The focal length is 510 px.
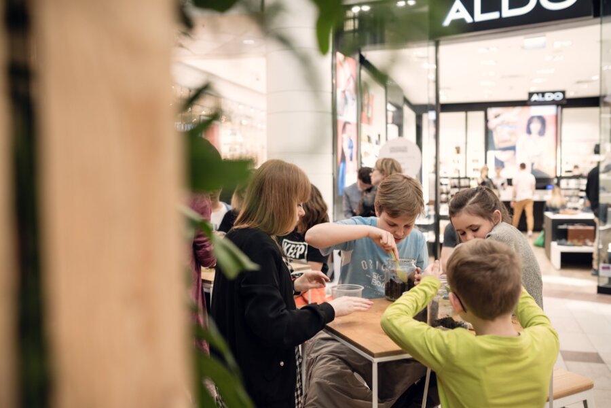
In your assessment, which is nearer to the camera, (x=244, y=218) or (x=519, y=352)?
(x=519, y=352)

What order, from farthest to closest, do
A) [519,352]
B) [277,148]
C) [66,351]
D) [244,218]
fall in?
[244,218] → [519,352] → [277,148] → [66,351]

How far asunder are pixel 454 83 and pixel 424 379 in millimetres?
12474

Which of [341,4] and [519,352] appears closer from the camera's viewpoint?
[341,4]

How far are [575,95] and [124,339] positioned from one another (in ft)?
58.2

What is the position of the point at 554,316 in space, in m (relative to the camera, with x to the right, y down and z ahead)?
(2.58, 1.16, 5.28)

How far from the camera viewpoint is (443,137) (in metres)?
17.0

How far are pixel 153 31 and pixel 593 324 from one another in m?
5.70

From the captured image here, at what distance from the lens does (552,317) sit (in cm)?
528

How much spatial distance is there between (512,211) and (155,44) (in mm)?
14184

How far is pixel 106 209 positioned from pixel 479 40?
6.68m

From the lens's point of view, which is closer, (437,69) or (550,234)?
(437,69)

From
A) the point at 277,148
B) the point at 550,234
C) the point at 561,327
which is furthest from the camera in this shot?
the point at 550,234

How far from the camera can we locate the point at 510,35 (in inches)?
245

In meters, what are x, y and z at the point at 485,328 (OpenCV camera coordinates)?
(0.55, 0.37, 1.54)

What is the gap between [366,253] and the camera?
2682 millimetres

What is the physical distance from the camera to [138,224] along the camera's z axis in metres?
0.24

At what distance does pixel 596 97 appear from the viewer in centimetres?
1552

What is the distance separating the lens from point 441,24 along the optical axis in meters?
0.32

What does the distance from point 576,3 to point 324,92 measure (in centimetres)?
648

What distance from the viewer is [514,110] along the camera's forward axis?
52.6 ft

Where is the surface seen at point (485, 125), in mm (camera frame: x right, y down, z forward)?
(5805, -2525, 16453)

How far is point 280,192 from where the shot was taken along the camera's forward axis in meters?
1.85
